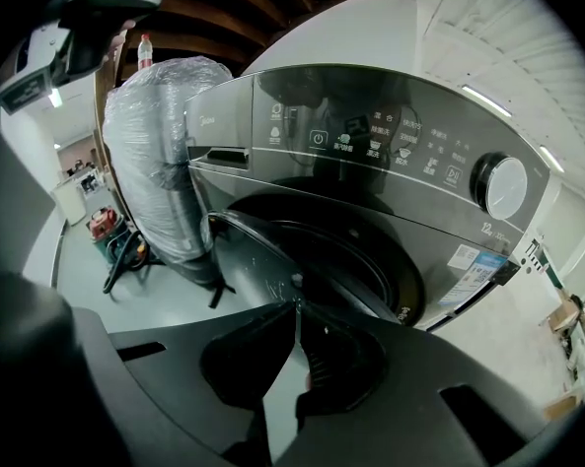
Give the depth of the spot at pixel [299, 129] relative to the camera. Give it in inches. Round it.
5 inches
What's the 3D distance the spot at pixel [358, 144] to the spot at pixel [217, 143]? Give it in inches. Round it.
8 inches
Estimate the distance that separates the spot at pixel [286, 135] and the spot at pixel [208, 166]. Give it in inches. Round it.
7 inches
